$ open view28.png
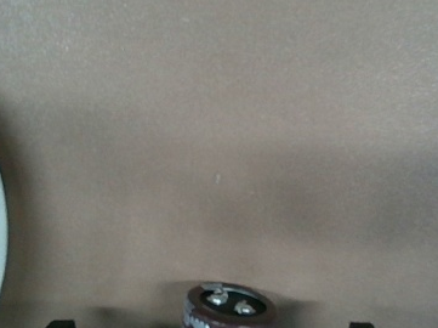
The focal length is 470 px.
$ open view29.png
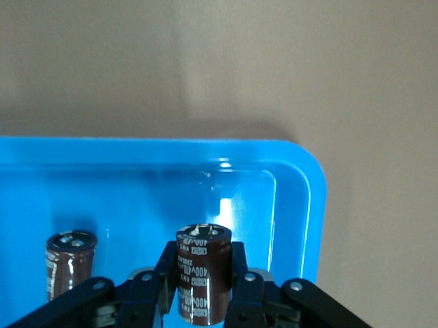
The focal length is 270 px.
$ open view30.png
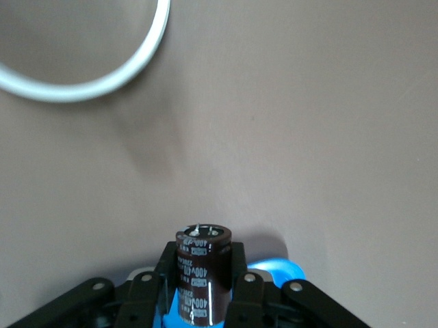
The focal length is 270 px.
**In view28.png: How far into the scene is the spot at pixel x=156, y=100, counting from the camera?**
The spot at pixel x=156, y=100 sits about 15 cm away.

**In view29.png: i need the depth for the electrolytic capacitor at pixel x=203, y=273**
Maybe 13 cm.

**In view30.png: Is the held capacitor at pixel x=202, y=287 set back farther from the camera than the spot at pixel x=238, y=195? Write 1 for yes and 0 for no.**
0

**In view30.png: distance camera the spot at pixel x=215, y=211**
About 26 cm from the camera.

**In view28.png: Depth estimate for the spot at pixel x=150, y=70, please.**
Its depth is about 15 cm.

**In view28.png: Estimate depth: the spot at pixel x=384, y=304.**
16 cm.

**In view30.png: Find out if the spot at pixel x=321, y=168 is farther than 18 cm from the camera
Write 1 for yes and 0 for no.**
1

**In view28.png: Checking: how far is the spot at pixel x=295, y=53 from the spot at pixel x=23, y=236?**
Close to 11 cm.

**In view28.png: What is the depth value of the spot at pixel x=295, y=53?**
The depth is 15 cm.

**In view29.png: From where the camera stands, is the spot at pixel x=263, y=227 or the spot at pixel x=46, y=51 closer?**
The spot at pixel x=46, y=51 sits closer.

